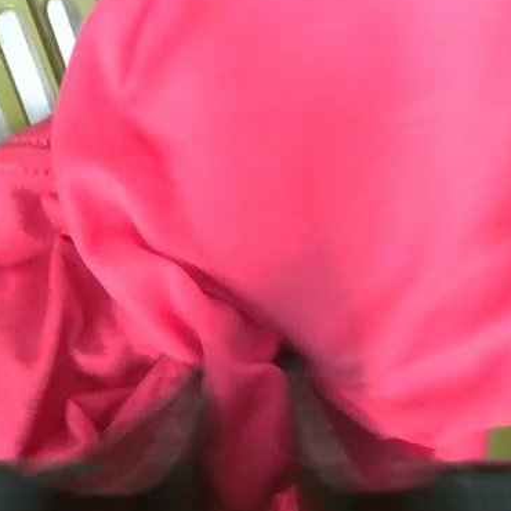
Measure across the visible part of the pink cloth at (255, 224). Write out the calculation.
Actual size ≈ 13.6 cm
Edges: (70, 67), (492, 426)
Apparent size = √((492 - 70)² + (426 - 67)²) = 554 px
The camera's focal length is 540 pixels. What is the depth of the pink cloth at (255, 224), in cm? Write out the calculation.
Distance from the camera = focal length · actual size / apparent size = 540 · 13.6 / 554 = 13.3 cm
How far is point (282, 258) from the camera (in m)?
0.127
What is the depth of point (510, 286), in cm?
12.8
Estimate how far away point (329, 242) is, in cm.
12.7
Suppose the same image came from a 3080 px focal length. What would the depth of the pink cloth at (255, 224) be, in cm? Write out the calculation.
Distance from the camera = focal length · actual size / apparent size = 3080 · 13.6 / 554 = 75.6 cm
